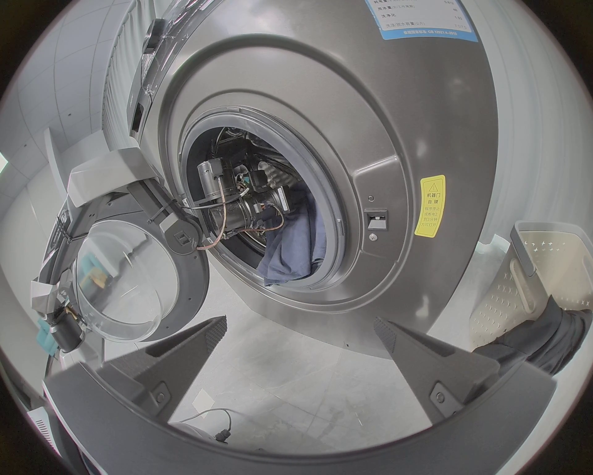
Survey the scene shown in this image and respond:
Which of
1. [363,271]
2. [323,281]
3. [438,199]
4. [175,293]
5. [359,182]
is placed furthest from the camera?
[175,293]

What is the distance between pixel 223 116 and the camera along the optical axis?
141 millimetres

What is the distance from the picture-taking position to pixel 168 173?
0.926ft

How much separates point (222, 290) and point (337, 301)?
77.8cm

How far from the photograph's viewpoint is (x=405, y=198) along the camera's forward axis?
0.376 feet

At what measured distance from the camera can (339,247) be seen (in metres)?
0.181

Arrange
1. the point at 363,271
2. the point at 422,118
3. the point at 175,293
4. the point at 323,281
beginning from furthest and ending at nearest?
the point at 175,293, the point at 323,281, the point at 363,271, the point at 422,118

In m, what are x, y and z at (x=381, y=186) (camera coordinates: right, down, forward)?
(0.071, -0.042, 0.122)

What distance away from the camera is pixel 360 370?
362 millimetres

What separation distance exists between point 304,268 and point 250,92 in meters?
0.244

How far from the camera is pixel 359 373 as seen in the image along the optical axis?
358 mm

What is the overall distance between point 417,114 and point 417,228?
90 mm

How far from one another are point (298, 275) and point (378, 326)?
0.195 m

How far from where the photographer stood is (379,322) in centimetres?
8.7

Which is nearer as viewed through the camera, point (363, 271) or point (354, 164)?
point (354, 164)

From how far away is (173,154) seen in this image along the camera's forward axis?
0.239 m

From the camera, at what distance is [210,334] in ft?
0.252

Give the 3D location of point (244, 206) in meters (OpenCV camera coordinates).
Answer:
(-0.081, -0.047, 0.241)

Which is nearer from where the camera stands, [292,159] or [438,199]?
[438,199]

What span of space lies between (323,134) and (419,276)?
17.5 centimetres

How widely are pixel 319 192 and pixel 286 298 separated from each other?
28.4 centimetres

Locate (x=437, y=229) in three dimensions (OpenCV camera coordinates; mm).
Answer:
(120, -7, 110)

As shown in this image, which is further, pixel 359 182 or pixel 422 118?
pixel 359 182
